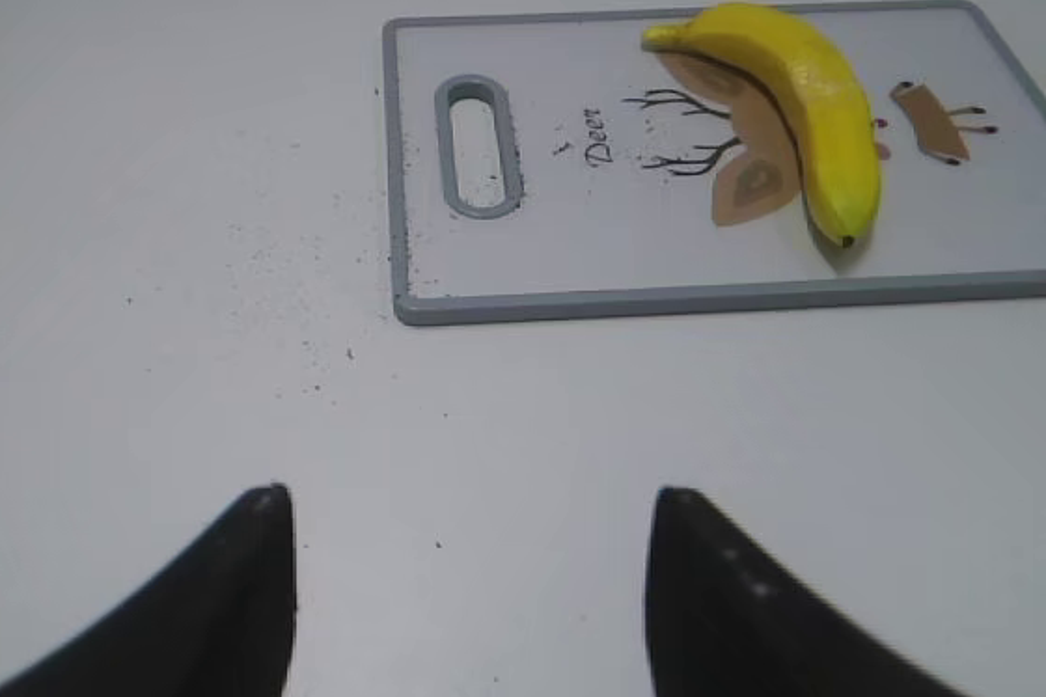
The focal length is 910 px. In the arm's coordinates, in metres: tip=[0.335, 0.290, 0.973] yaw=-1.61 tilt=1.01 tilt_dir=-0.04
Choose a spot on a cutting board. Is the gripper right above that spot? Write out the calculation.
Cutting board: pixel (638, 176)
Spot straight below the gripper: below the image
Error right in the image ≈ 0.091 m
Error up in the image ≈ 0.299 m
Image right, in the arm's axes = (cos(yaw), sin(yaw)) = (cos(-1.61), sin(-1.61)) = (-0.039, -0.999)
Image up, in the arm's axes = (-sin(yaw), cos(yaw)) = (0.999, -0.039)
Move = error right · image right + error up · image up = 0.091 · (-0.039, -0.999) + 0.299 · (0.999, -0.039) = (0.295, -0.103) m
Target = tip + move = (0.335, 0.290) + (0.295, -0.103) = (0.630, 0.187) m
Length of the move = √(0.295² + (-0.103)²) = 0.312 m
Lined up (within 0.02 m)? 0.312 ≥ 0.02, so no
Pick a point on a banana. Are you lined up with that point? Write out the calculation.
Banana: pixel (767, 41)
Spot straight below the gripper: below the image
Error right in the image ≈ 0.161 m
Error up in the image ≈ 0.365 m
Image right, in the arm's axes = (cos(yaw), sin(yaw)) = (cos(-1.61), sin(-1.61)) = (-0.039, -0.999)
Image up, in the arm's axes = (-sin(yaw), cos(yaw)) = (0.999, -0.039)
Move = error right · image right + error up · image up = 0.161 · (-0.039, -0.999) + 0.365 · (0.999, -0.039) = (0.358, -0.175) m
Target = tip + move = (0.335, 0.290) + (0.358, -0.175) = (0.693, 0.115) m
Length of the move = √(0.358² + (-0.175)²) = 0.398 m
Lined up (within 0.02 m)? 0.398 ≥ 0.02, so no
